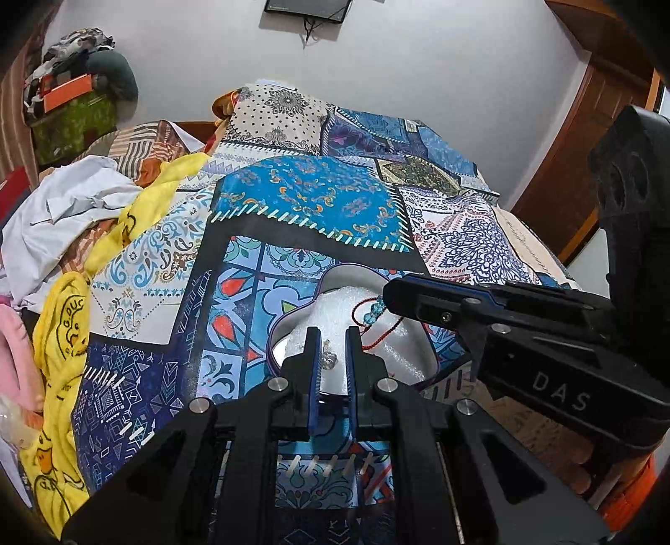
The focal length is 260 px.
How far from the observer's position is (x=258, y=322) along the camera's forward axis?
0.562 feet

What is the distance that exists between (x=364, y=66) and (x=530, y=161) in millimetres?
1634

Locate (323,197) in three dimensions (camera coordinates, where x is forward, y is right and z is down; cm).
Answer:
(29.2, -1.5, -8.5)

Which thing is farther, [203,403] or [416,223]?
[416,223]

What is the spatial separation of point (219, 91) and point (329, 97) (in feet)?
2.061

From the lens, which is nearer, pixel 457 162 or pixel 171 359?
pixel 171 359

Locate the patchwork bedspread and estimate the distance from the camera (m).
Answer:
(309,201), 0.276 m

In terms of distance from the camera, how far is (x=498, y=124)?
137.1 centimetres

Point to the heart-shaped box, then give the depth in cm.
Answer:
(335, 289), 18.3 cm

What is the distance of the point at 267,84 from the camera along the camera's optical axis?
501 mm

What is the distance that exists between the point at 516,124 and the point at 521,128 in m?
0.077

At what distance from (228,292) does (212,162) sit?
36.8 centimetres

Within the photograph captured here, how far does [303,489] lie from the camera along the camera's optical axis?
0.099 m

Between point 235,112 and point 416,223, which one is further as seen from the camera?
point 235,112

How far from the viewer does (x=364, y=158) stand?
479 millimetres

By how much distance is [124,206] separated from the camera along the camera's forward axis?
15.81 inches

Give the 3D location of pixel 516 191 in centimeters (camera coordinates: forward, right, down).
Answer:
(184.7, 165.4, -71.8)

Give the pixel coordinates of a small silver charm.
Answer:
[328, 359]

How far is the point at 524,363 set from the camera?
0.175 ft

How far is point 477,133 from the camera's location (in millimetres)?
1436

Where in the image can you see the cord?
(369,312)
